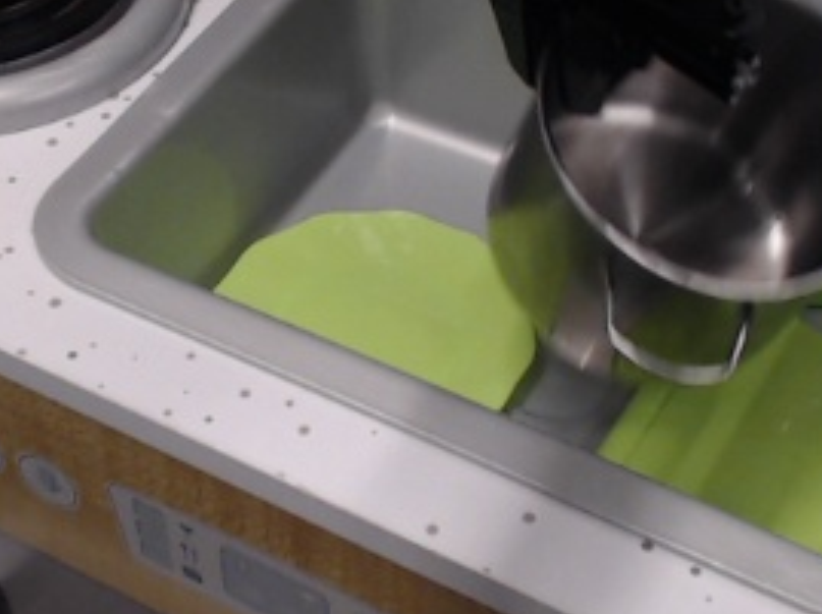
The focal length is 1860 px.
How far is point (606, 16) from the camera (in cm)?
45.1
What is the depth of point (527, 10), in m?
0.480
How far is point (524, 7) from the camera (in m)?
0.477
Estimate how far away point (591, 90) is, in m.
0.481
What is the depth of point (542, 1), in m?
0.483
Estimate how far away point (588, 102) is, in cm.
48.9
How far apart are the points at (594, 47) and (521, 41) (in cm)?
3.3
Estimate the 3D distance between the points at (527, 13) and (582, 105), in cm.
3.1
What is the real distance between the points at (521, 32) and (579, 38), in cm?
2.6
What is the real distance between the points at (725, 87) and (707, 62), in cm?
0.8
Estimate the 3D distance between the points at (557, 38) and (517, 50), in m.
0.015
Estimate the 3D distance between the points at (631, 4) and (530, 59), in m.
0.053
